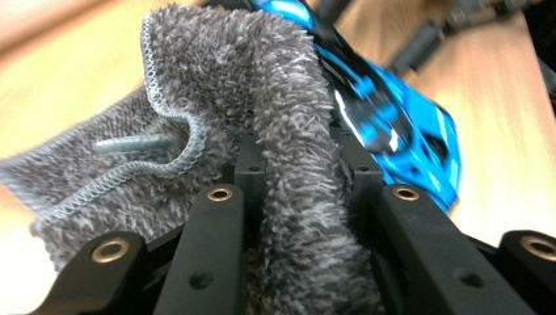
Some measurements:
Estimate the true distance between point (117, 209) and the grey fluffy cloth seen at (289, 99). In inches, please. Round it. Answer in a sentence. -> Taking depth into account, point (117, 209) and the grey fluffy cloth seen at (289, 99) are 3 inches apart.
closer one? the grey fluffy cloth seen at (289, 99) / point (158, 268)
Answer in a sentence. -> Between the grey fluffy cloth seen at (289, 99) and point (158, 268), the one more in the foreground is point (158, 268).
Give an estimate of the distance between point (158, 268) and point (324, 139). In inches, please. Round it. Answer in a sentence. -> Taking depth into account, point (158, 268) and point (324, 139) are 2 inches apart.
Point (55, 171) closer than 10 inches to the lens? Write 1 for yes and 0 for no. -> 1
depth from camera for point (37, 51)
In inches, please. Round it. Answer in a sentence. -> Measured from the camera, point (37, 51) is 6 inches away.
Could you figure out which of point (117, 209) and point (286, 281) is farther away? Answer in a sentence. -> Out of point (117, 209) and point (286, 281), the one further from the camera is point (117, 209).
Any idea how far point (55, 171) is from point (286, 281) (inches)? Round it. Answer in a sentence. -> Point (286, 281) lies at a distance from point (55, 171) of about 4 inches.
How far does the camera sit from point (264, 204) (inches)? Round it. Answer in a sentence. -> Point (264, 204) lies at roughly 3 inches from the camera.
